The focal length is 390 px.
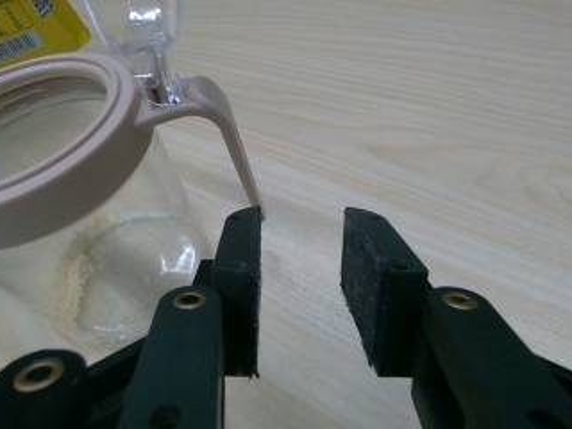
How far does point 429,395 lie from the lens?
0.07 m

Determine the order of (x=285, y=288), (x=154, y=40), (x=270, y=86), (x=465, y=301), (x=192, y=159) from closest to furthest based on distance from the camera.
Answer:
(x=465, y=301)
(x=154, y=40)
(x=285, y=288)
(x=192, y=159)
(x=270, y=86)

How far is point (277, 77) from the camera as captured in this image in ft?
0.93

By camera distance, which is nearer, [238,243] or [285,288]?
[238,243]

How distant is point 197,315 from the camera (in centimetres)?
6.7

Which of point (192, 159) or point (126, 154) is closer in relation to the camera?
point (126, 154)

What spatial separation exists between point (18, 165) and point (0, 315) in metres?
0.09

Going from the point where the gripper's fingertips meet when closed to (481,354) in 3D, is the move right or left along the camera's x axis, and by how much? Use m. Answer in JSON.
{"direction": "right", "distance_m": 0.025}

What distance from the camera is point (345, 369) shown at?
149mm

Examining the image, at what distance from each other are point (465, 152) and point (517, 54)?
0.350 feet

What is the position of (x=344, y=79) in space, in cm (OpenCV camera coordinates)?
(4.0, -9.4, 27.2)

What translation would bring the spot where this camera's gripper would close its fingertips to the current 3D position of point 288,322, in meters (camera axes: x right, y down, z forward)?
(-0.003, 0.039, 0.051)

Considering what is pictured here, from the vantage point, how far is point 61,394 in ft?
0.17

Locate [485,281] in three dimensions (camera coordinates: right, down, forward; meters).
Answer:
(0.083, 0.028, 0.166)

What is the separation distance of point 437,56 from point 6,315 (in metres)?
0.30

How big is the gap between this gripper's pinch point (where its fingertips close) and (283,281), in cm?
6.9

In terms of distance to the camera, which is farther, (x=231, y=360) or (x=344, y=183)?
(x=344, y=183)

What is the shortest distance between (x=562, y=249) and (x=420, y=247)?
0.06 meters

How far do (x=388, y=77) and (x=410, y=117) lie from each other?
4.5cm

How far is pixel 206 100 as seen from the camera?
4.73 inches

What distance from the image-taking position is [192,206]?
8.40 inches

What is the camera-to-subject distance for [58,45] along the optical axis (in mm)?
242

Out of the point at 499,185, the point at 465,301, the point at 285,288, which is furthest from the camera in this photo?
the point at 499,185

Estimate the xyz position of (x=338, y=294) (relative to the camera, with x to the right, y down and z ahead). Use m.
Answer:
(0.023, 0.034, 0.170)

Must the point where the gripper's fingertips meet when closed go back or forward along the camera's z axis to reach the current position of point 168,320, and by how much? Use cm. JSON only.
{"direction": "back", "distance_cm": 4.8}

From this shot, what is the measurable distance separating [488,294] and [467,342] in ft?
0.38

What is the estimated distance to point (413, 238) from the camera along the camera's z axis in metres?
0.18
